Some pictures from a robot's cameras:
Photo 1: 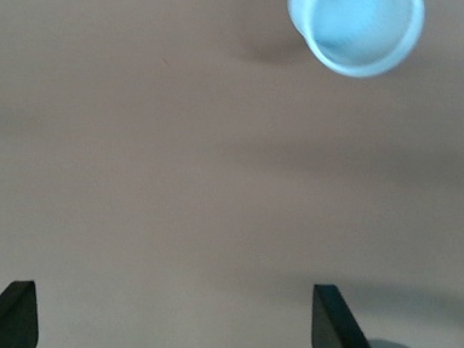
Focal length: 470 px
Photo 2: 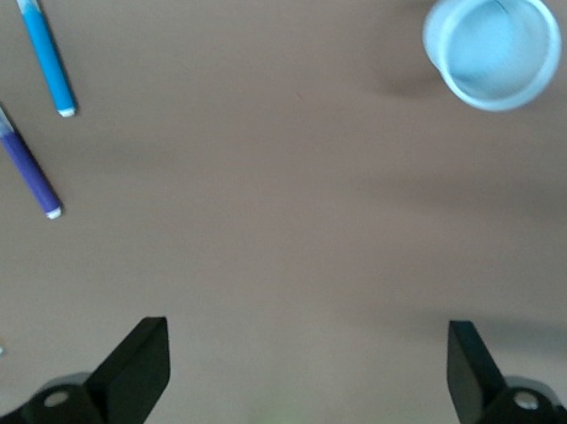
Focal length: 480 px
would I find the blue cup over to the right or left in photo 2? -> right
